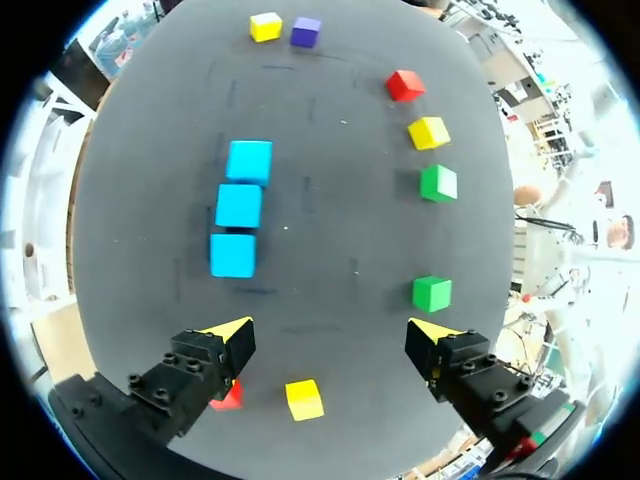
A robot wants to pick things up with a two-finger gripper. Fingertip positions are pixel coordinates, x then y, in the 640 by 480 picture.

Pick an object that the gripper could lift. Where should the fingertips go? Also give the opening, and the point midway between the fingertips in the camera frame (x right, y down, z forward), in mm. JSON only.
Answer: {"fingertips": [[422, 313], [428, 268]], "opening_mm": 51, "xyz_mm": [104, 51, 208]}

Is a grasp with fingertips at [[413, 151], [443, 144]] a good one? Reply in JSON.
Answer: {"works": true}

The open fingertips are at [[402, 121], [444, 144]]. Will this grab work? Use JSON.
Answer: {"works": true}

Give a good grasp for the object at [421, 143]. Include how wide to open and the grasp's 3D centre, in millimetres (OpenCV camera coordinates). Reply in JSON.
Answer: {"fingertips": [[416, 155], [421, 115]], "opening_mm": 62, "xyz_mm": [102, -126, 200]}

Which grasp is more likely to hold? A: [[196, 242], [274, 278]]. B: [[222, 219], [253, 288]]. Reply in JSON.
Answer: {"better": "A", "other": "blocked"}

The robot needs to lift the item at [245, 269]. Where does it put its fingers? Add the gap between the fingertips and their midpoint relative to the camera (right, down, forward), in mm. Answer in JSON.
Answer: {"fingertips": [[207, 253], [268, 253]], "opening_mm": 53, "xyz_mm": [-75, 7, 158]}

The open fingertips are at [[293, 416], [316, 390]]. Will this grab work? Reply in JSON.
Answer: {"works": false, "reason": "finger_hits_object"}

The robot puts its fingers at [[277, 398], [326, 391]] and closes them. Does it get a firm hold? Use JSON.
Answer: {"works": true}

